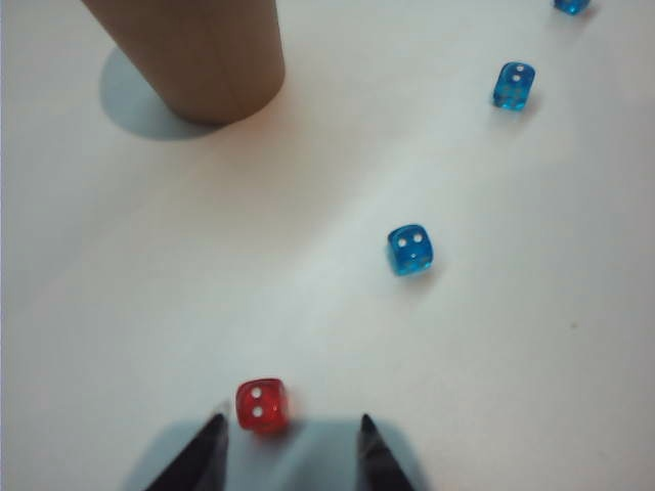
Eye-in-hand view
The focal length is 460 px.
Which one are the fingertips closer to: the blue die @ (513, 86) or the small translucent red dice @ (260, 398)?
A. the blue die B. the small translucent red dice
Answer:
B.
